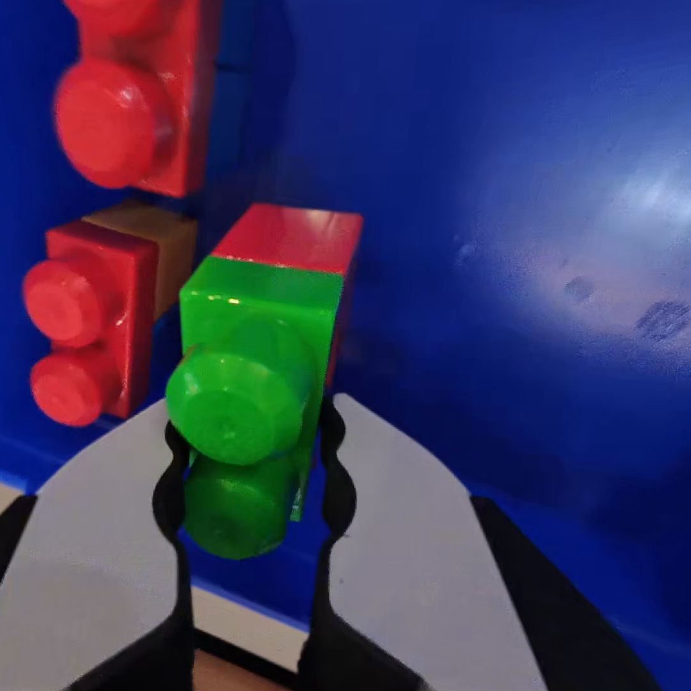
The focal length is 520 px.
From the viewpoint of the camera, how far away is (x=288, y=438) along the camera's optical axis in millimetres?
97

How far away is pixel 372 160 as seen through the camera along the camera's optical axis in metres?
0.201

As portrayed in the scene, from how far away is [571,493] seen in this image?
241 millimetres

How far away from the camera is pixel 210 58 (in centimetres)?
15.3

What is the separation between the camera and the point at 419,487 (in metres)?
0.095

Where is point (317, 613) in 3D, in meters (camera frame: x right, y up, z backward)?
(-0.004, -0.038, -0.067)

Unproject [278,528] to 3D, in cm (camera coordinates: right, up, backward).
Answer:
(-1.6, -4.2, -11.0)

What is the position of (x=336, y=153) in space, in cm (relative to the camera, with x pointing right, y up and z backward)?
(-0.7, 6.4, -20.1)

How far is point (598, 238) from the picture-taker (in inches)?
8.01

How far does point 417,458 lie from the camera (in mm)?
104

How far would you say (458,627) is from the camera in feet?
0.220

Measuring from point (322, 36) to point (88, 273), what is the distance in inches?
4.22

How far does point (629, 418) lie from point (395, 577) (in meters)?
0.183

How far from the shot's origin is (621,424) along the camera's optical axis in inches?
8.95
